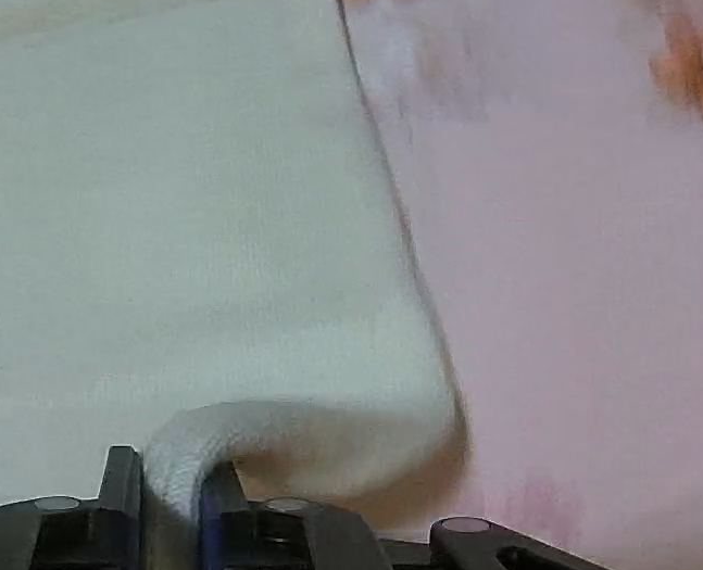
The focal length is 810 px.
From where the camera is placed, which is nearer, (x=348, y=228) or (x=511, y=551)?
(x=511, y=551)

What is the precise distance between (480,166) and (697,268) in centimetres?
8.8

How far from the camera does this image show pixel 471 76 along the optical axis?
12.99 inches

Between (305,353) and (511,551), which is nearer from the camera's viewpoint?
(511,551)

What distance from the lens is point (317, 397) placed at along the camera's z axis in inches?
9.41

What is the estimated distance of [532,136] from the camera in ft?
0.989

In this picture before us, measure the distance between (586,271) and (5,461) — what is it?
195 millimetres

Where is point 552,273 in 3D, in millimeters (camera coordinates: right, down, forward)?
(66, -4, 259)

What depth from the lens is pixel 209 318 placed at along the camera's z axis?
0.264 m

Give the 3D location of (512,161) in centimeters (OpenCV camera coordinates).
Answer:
(6.0, -4.5, 29.4)

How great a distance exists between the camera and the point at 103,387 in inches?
9.89

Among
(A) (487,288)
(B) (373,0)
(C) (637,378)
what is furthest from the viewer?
(B) (373,0)

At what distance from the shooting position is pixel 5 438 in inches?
9.54

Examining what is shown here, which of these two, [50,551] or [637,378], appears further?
[637,378]

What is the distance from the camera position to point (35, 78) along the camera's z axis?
37.6 centimetres

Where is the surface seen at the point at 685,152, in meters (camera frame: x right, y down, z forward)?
(0.127, -0.048, 0.284)

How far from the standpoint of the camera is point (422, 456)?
223 mm

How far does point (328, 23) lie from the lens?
36.2 cm

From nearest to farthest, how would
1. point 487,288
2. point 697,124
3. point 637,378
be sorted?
1. point 637,378
2. point 487,288
3. point 697,124

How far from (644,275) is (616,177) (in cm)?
4.5

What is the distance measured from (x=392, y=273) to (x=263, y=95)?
115mm

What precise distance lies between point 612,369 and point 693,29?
0.184 meters

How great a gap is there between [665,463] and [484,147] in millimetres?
139
